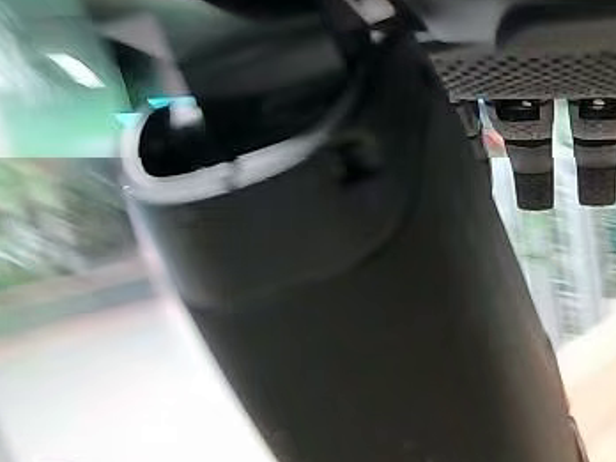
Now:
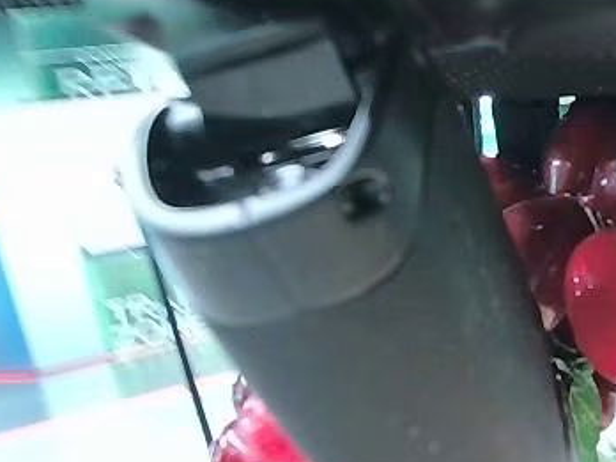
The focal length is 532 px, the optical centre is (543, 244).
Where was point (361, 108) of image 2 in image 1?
moved
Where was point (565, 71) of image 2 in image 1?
on the gripper
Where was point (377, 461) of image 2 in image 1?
moved
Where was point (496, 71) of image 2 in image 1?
on the gripper
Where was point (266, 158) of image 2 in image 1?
moved
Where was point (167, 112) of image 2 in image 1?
on the gripper
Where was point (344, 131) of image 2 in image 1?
moved
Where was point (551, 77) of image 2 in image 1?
on the gripper
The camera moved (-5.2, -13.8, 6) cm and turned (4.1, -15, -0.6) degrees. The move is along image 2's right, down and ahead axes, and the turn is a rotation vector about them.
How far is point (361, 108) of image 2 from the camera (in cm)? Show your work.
Match in image 1: it moved, so can't triangulate
Estimated depth ≈ 5.1 cm
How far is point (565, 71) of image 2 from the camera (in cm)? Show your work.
Match in image 1: it moves with the camera, so can't triangulate
Estimated depth ≈ 6.5 cm
